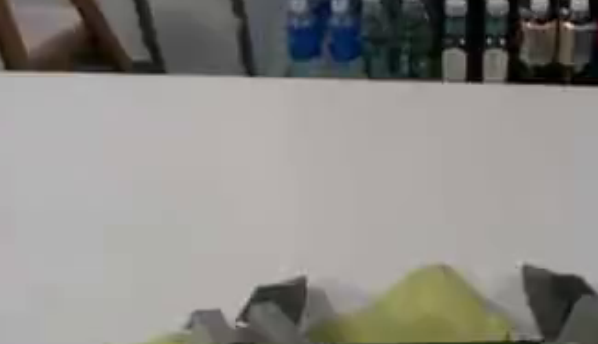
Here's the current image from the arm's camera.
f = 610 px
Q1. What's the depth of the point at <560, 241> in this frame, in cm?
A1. Looks like 23.0 cm.

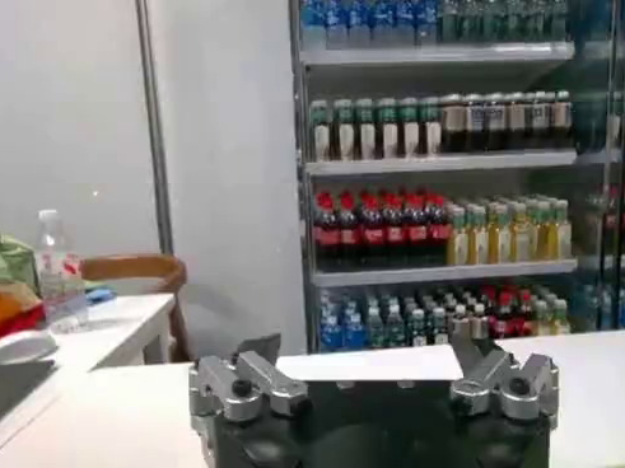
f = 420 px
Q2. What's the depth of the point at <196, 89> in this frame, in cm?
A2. Looks like 184.9 cm.

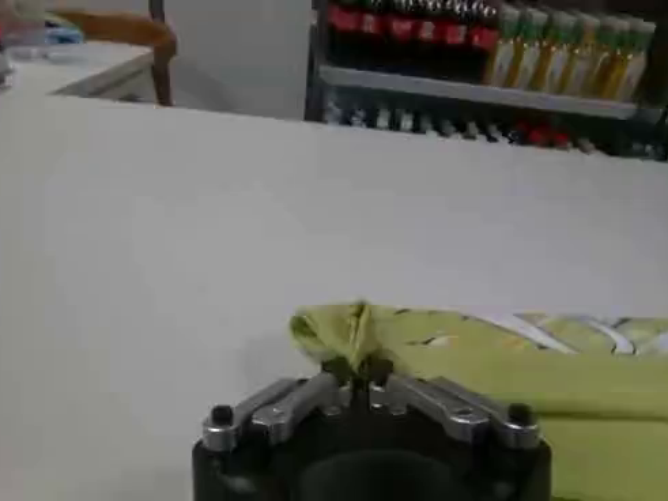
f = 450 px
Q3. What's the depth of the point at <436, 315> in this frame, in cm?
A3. Looks like 28.0 cm.

